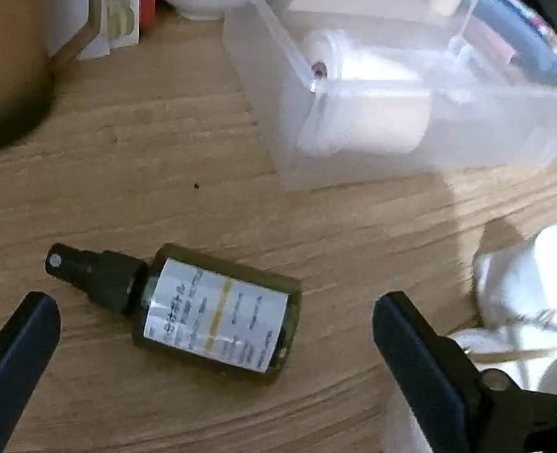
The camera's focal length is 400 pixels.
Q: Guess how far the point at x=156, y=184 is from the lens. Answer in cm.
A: 19.3
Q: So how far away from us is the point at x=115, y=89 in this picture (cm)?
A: 22.6
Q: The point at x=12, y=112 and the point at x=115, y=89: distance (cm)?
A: 7.4
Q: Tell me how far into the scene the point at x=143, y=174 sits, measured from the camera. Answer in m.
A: 0.194
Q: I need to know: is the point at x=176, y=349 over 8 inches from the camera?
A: No.
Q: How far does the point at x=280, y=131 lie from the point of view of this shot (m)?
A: 0.191
